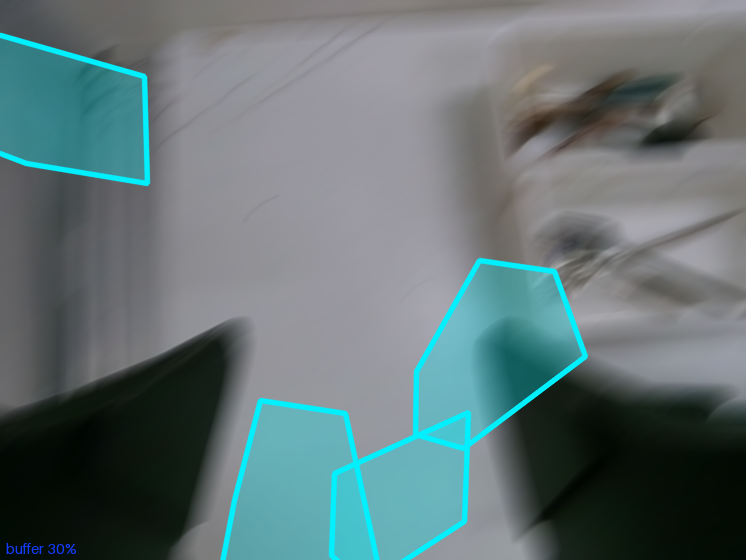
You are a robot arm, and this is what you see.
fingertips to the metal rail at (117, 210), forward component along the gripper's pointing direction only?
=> 29 centimetres from the fingertips.
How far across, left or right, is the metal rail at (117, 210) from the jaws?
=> 27 centimetres left or so.
